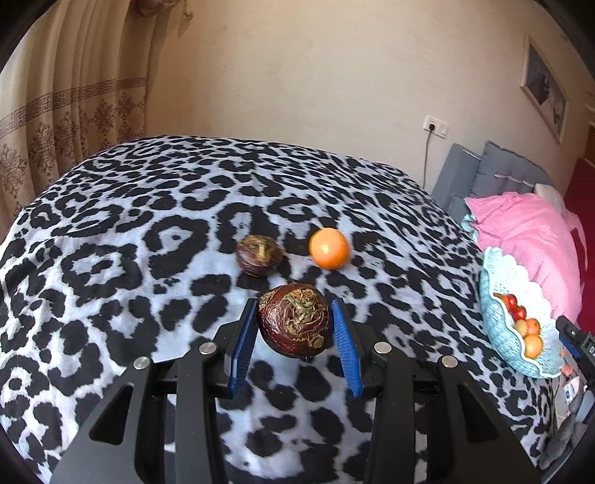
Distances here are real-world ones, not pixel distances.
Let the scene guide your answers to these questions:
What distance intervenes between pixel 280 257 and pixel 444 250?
26.4cm

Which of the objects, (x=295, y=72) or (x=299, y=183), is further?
(x=295, y=72)

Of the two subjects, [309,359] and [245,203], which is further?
[245,203]

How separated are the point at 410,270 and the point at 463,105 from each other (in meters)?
1.382

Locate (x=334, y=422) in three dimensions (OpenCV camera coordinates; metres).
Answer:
(0.026, 0.115, 0.115)

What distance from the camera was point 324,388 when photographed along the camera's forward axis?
13.3 centimetres

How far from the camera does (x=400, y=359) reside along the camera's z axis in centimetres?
6.8

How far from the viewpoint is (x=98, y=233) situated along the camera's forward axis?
0.169 meters

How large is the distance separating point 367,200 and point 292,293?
0.908ft

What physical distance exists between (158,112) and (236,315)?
1.185m

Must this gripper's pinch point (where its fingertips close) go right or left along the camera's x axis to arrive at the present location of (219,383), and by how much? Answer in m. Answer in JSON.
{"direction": "left", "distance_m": 0.025}

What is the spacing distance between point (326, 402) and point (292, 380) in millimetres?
28

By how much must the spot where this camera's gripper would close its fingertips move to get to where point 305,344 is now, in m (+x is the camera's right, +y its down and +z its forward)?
(0.006, 0.013, -0.026)

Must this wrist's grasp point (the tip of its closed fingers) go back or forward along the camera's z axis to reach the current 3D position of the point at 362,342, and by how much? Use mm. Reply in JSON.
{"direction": "back", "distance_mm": 47}

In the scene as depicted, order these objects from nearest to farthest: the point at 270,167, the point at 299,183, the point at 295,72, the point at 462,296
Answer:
the point at 462,296 → the point at 299,183 → the point at 270,167 → the point at 295,72

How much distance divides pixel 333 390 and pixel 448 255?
275mm

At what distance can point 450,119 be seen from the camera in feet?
3.126

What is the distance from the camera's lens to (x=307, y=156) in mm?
433

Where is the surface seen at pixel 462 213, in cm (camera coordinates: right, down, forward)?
(94.9, -18.4, 103.1)

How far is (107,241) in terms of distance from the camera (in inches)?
6.75

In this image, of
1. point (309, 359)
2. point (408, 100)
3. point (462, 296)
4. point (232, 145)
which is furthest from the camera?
point (408, 100)

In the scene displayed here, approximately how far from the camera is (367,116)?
96.9 centimetres

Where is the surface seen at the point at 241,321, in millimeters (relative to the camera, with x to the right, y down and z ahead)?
(-23, 33, 96)

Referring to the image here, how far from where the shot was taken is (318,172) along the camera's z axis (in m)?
0.391

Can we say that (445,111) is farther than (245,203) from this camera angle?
Yes

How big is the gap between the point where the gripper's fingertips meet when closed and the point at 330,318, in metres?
0.026

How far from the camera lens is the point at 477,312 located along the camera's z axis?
215 mm
